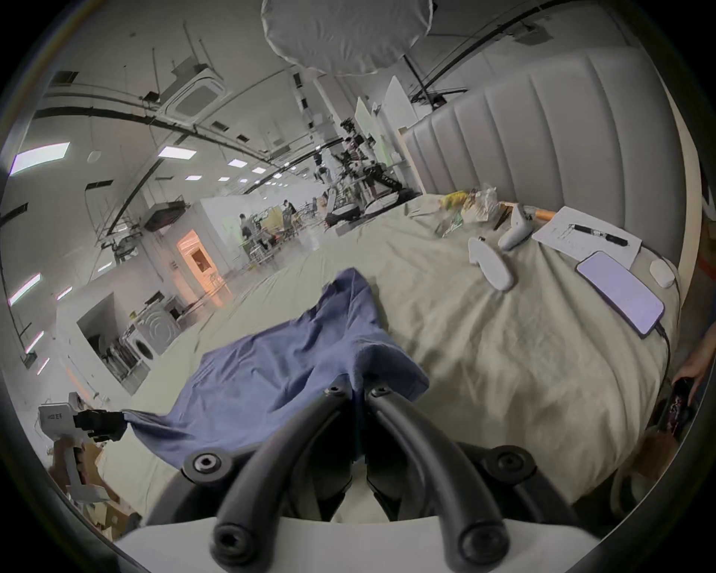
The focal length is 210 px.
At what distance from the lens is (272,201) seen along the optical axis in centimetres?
652.7

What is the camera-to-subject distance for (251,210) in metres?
6.379

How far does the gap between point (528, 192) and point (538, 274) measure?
311mm

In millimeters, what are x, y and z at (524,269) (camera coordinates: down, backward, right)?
(-28, -278, 272)

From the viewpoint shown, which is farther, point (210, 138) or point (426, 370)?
point (210, 138)

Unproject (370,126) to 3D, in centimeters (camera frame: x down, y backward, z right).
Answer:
(-284.8, -307.2, 21.4)

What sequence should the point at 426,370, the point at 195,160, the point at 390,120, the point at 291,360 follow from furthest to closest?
the point at 195,160 > the point at 390,120 > the point at 291,360 > the point at 426,370

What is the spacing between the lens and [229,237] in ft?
20.389

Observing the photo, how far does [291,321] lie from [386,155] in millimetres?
3418

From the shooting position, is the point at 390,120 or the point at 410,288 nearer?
the point at 410,288

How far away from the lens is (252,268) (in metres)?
5.334

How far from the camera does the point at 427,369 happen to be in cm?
23.4

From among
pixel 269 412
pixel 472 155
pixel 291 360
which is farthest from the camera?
pixel 472 155

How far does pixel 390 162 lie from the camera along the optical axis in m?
3.083

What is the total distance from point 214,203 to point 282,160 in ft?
9.224

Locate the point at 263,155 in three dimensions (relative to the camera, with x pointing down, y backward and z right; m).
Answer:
(-4.682, -6.152, -3.385)

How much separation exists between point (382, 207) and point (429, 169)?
174.8 cm

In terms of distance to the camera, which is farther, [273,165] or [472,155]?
[273,165]

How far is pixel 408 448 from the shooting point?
0.181 ft

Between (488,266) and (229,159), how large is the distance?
8.241 meters

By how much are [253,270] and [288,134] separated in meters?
5.026

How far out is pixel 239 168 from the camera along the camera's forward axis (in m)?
5.945

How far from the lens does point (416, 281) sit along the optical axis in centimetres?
40.2
